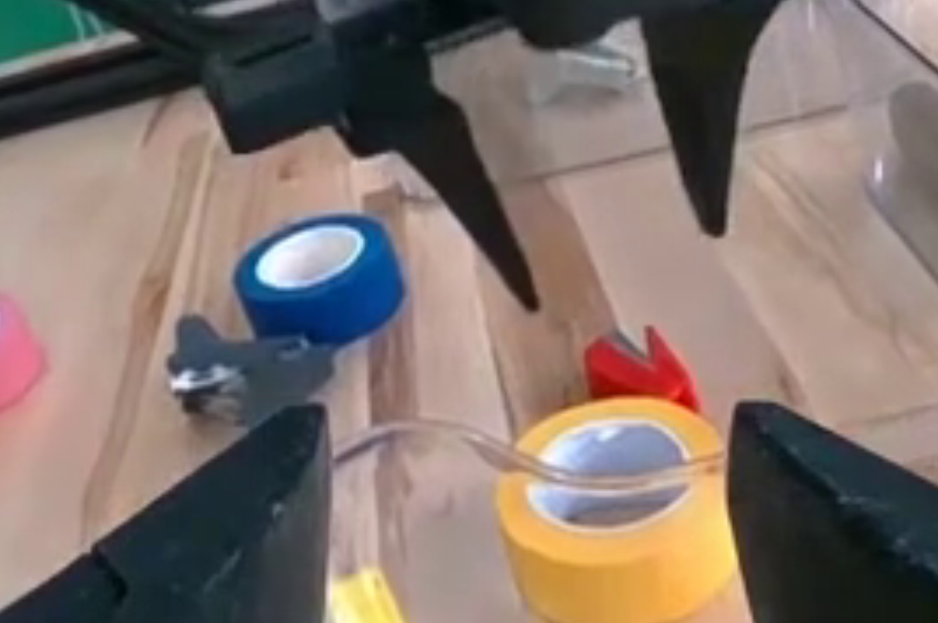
If this photo were rotated 180 degrees, which would then sit nearer the top edge, the yellow tape roll located at 621,554 or the blue tape roll located at 320,271?
Answer: the yellow tape roll
To push the yellow tape roll located at 621,554 off the nearer of the photo's left and right edges, which side of it do I poke, left or right?
Answer: left
Would tapping the yellow tape roll located at 621,554 from the right move it closer to the middle of the image?
Answer: yes
Does the blue tape roll located at 320,271 fall short of being as close to the camera as the yellow tape roll located at 621,554?
Answer: yes
